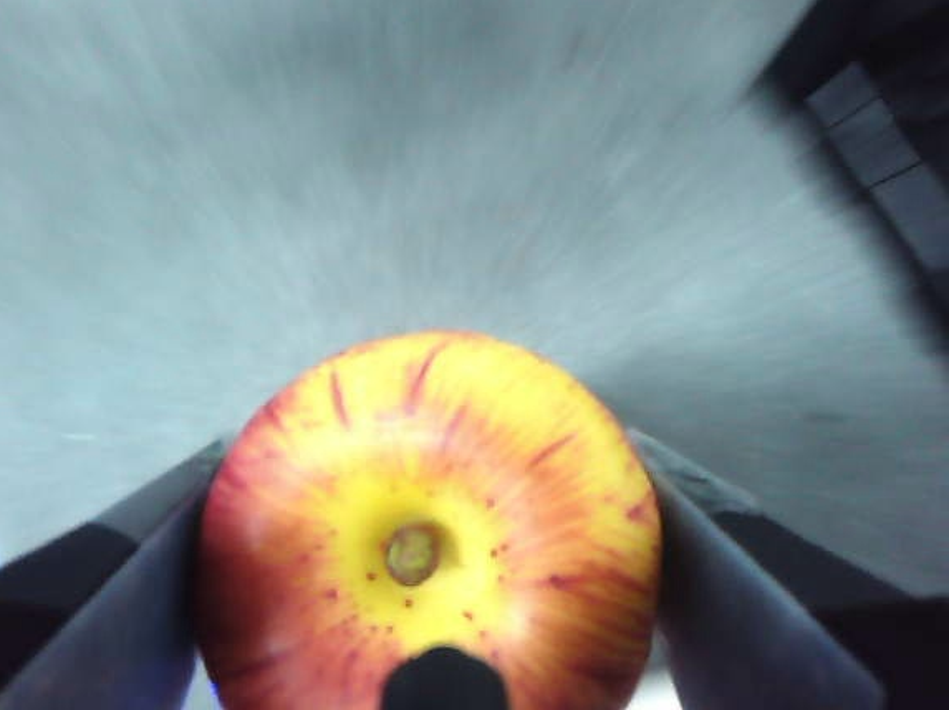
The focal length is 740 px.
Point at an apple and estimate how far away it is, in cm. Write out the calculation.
Pixel: (436, 490)
Opposite edges: (202, 520), (658, 520)
Size in pixels = 658 − 202 = 456 px
Actual size ≈ 6.1 cm
Depth = focal length × actual size ÷ size in pixels = 740 × 6.1 ÷ 456 = 9.9 cm
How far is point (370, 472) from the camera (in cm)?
9.4
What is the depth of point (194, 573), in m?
0.105
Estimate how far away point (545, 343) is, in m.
0.239
